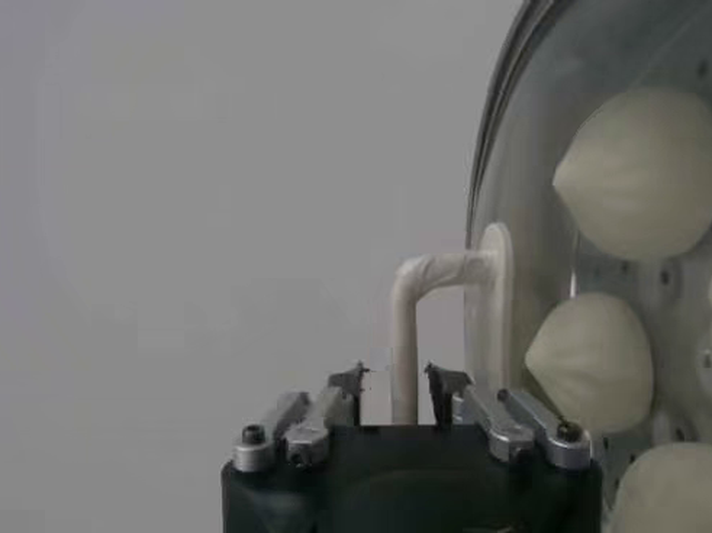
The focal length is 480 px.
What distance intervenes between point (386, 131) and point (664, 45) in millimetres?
331

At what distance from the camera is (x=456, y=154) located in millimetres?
499

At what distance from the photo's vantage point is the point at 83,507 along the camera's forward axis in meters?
0.474

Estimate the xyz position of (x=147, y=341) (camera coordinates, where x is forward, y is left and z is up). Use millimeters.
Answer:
(485, 210, -75)

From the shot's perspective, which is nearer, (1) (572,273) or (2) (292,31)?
(1) (572,273)

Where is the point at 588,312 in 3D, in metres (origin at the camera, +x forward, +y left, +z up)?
(0.238, -0.118, -0.023)

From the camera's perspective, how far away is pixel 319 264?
0.492 meters

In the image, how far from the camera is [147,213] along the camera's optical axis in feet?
1.613

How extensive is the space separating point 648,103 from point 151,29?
49.0cm

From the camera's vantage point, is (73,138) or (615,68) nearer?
(615,68)

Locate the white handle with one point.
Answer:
(409, 326)

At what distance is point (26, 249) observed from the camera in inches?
19.18

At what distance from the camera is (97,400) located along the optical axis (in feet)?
1.575

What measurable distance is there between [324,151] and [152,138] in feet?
0.578

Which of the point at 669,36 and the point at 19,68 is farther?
the point at 19,68

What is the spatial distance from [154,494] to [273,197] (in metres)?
0.319

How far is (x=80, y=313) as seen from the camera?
19.08 inches

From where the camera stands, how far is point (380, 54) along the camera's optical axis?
506mm
